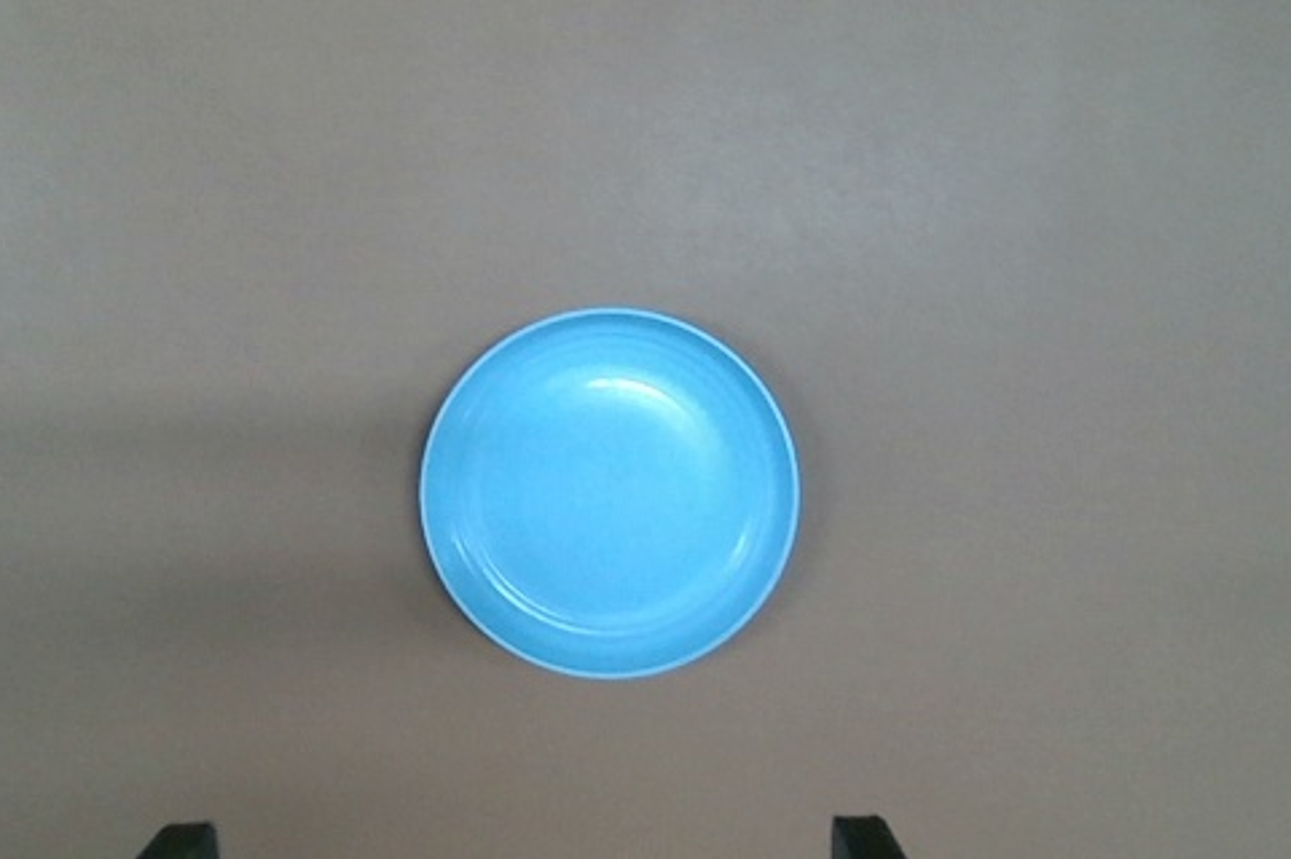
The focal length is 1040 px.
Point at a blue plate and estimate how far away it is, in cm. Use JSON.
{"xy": [610, 492], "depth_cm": 56.6}
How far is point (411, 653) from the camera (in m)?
0.584
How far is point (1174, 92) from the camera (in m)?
0.534
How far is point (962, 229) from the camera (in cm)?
54.6
